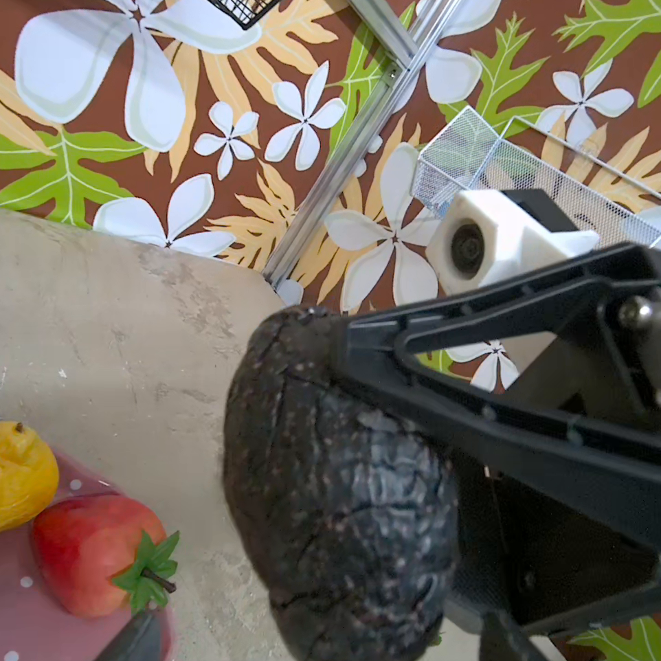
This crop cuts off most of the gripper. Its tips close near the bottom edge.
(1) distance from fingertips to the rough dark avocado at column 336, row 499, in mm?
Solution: 31 millimeters
